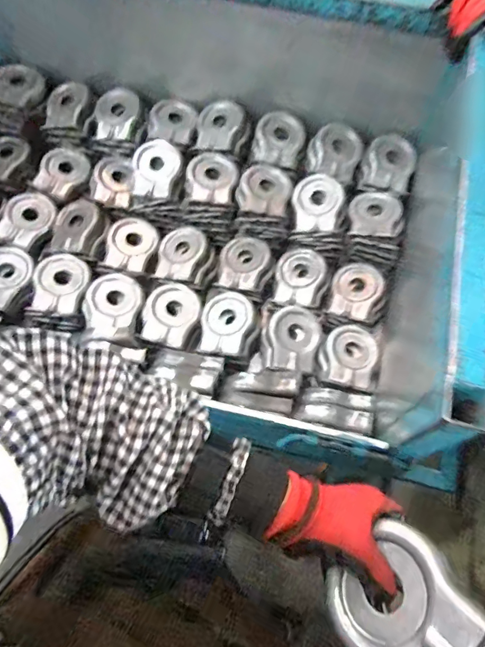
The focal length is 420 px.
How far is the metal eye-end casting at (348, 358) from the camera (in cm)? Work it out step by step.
Edge pixels: (352, 324), (352, 389)
Real size ≈ 11.6 cm
Apparent size = 389 - 324 = 65 px
Depth = focal length × real size / apparent size = 420 × 11.6 / 65 = 75.0 cm
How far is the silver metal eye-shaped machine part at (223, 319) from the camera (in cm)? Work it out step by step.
Edge pixels: (226, 290), (226, 356)
Real size ≈ 11.9 cm
Apparent size = 356 - 290 = 66 px
Depth = focal length × real size / apparent size = 420 × 11.9 / 66 = 75.7 cm
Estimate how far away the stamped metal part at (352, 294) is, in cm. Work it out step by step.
Edge pixels: (355, 262), (355, 322)
Real size ≈ 11.3 cm
Apparent size = 322 - 262 = 60 px
Depth = focal length × real size / apparent size = 420 × 11.3 / 60 = 79.1 cm
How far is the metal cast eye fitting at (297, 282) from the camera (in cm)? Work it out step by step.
Edge pixels: (302, 248), (302, 307)
Real size ≈ 11.5 cm
Apparent size = 307 - 248 = 59 px
Depth = focal length × real size / apparent size = 420 × 11.5 / 59 = 81.9 cm
